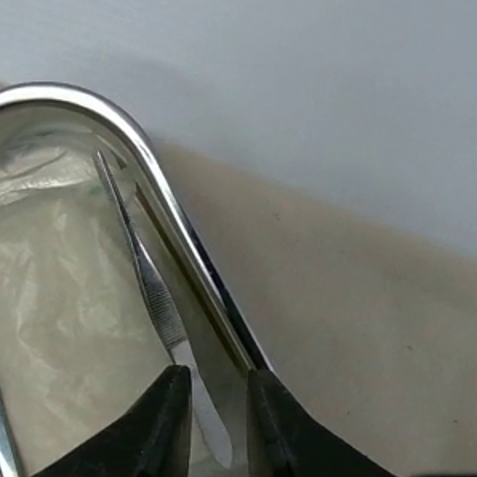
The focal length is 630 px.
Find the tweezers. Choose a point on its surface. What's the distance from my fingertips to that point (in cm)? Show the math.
Where the fingertips would meet: pixel (206, 372), depth: about 14.9 cm
Tweezers: pixel (160, 303), depth: about 17.2 cm
Ahead = object depth - fingertip depth = 17.2 - 14.9 = 2.3 cm
Right of the fingertips: about -1.3 cm
Down from the fingertips: about -1.6 cm
Total distance = sqrt(ahead^2 + right^2 + down^2) = sqrt(2.3^2 + (-1.3)^2 + (-1.6)^2) = 3.1 cm
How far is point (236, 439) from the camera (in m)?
0.18
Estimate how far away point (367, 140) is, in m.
0.20
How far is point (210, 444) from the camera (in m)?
0.18
